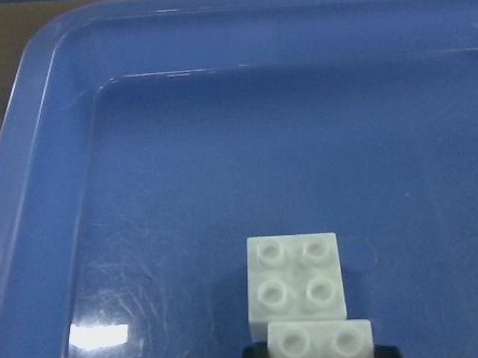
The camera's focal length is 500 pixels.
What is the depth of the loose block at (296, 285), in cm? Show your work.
Actual size ≈ 3.2 cm
Edges: (248, 289), (342, 283)
Apparent size = sqrt((342 - 248)^2 + (289 - 283)^2) = 94 px
Distance from the camera = focal length * actual size / apparent size = 500 * 3.2 / 94 = 17.0 cm
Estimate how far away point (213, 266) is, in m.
0.195
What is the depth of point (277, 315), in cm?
16.3
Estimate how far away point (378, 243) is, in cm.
20.1
